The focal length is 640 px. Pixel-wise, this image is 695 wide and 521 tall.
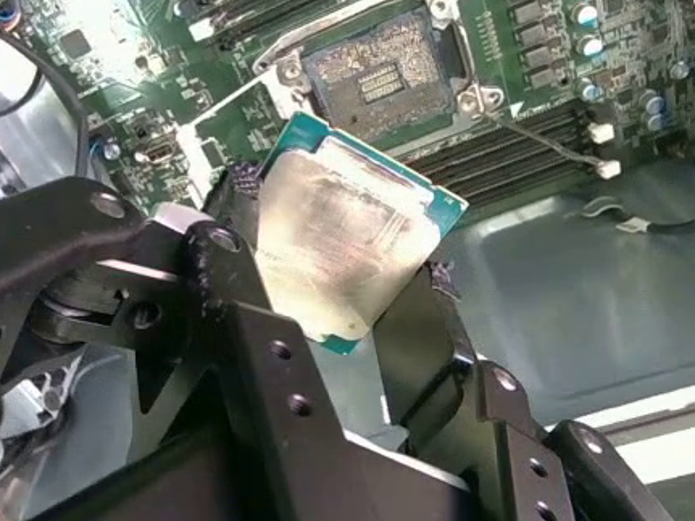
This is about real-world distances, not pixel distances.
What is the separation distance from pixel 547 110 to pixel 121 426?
0.867 ft

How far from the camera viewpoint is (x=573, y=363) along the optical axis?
25.5 cm

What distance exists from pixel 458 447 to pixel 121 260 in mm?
63

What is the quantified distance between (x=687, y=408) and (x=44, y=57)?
29.8cm

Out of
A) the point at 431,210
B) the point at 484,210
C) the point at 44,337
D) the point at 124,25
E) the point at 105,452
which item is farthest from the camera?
the point at 484,210

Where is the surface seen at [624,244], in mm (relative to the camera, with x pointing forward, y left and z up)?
(303, -125, 7)

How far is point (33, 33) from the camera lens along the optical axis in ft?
0.921

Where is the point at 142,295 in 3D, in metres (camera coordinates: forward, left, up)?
(0.102, 0.033, -0.006)

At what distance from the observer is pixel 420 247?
149 millimetres

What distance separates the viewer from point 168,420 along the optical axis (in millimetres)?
93

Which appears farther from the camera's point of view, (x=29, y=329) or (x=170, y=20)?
(x=170, y=20)

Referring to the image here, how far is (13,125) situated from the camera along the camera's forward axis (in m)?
0.316

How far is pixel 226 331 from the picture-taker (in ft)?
0.282

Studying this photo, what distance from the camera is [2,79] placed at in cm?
30.3

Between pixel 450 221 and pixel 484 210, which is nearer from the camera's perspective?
pixel 450 221

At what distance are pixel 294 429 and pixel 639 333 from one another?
219mm

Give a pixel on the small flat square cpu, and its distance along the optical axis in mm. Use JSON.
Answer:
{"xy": [349, 252], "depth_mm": 148}

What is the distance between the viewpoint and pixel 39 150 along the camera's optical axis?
1.067 feet
